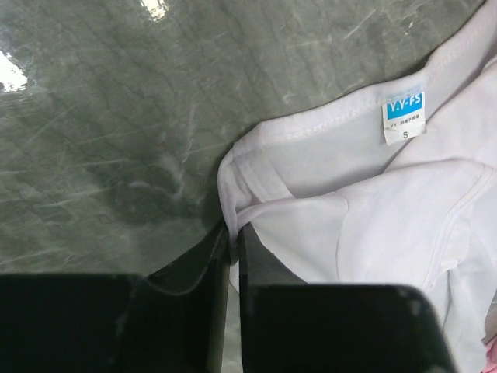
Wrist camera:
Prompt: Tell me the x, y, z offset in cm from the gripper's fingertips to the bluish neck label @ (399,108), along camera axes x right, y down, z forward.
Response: (9.1, -6.3, 2.0)

